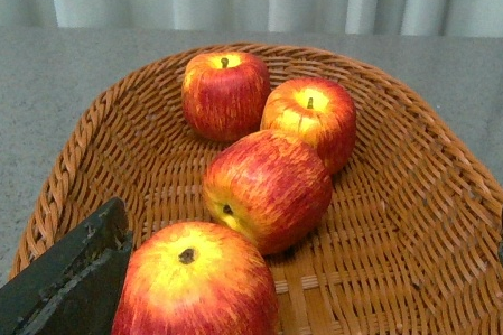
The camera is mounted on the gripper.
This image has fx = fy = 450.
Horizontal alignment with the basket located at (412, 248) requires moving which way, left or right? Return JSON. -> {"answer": "right"}
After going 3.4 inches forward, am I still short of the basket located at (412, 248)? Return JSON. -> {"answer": true}
